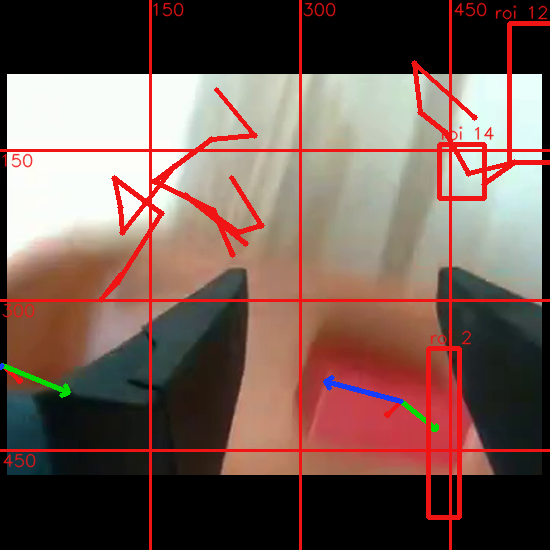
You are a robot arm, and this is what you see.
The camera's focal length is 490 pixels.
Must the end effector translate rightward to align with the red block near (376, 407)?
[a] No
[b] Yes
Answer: b
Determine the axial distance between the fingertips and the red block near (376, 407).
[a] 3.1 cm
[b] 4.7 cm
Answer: b
